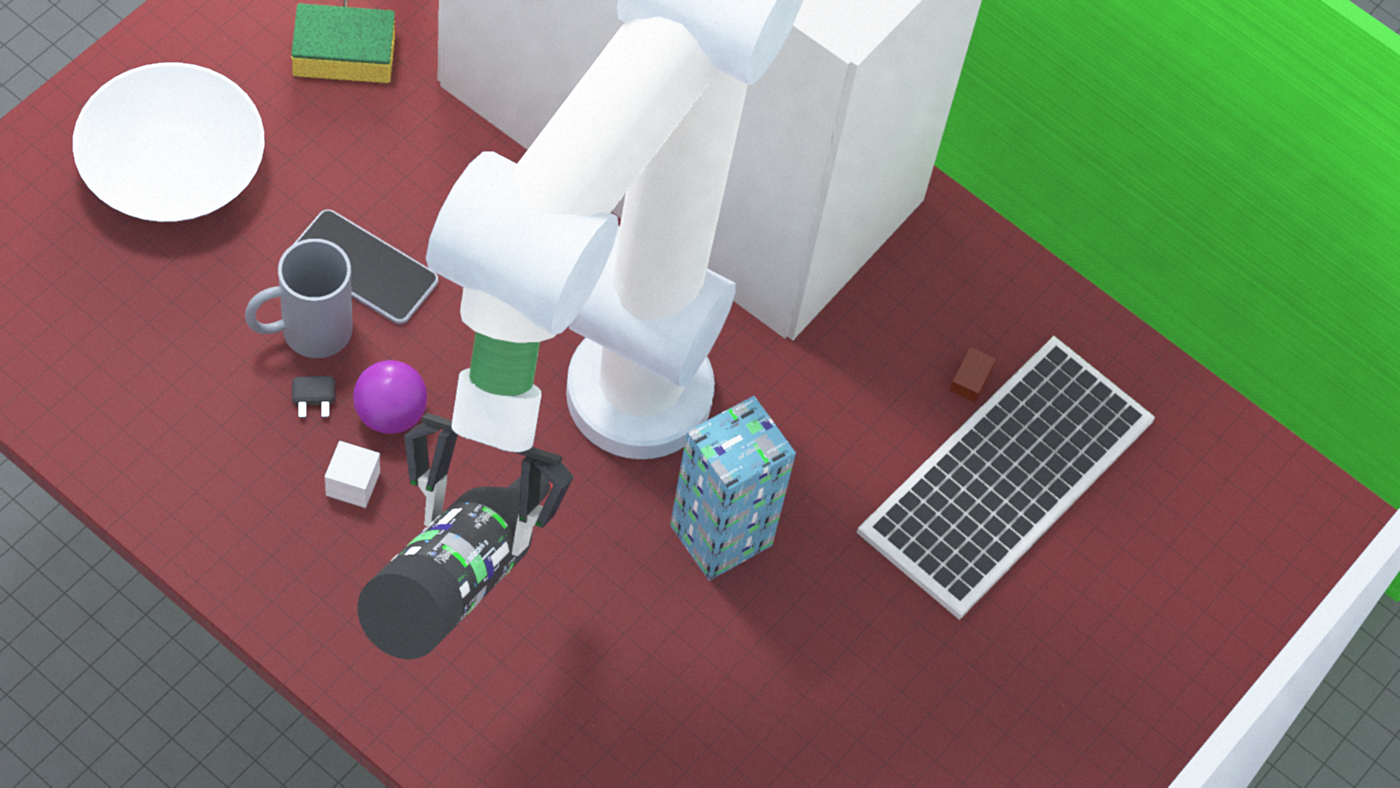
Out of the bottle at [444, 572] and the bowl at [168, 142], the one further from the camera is the bowl.
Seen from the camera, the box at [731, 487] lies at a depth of 2.6 meters.
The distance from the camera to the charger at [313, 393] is 2.8 meters.
